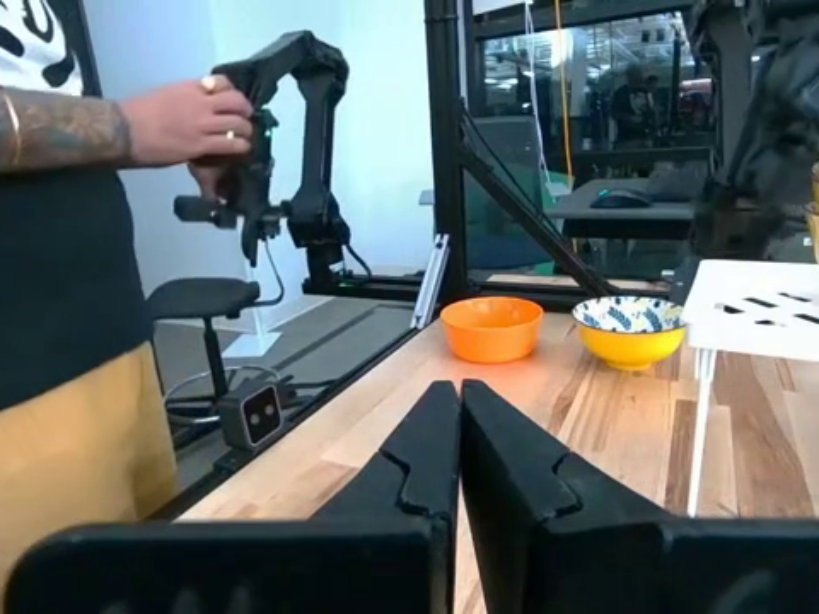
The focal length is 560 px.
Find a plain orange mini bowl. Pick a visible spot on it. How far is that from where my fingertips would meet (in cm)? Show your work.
Where the fingertips would meet: at (464, 403), depth ≈ 10.9 cm
Plain orange mini bowl: at (492, 312), depth ≈ 69.4 cm
Forward = object depth - fingertip depth = 69.4 - 10.9 = 58.5 cm
Right of the fingertips ≈ 9.2 cm
Down from the fingertips ≈ -1.3 cm
Distance = √(forward² + right² + down²) = √(58.5² + 9.2² + (-1.3)²) = 59.2 cm
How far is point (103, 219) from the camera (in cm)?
50.9
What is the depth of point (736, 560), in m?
0.035
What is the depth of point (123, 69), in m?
2.613
